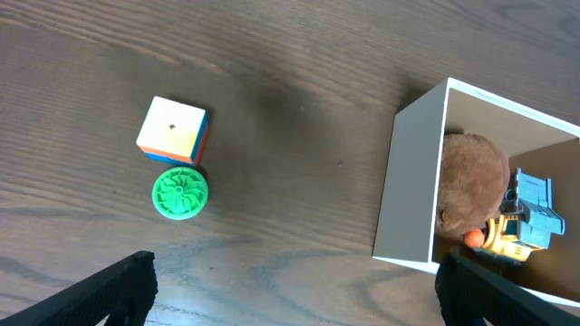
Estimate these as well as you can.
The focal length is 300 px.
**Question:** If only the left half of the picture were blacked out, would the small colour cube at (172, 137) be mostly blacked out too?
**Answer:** yes

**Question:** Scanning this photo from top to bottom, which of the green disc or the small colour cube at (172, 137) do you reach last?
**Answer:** the green disc

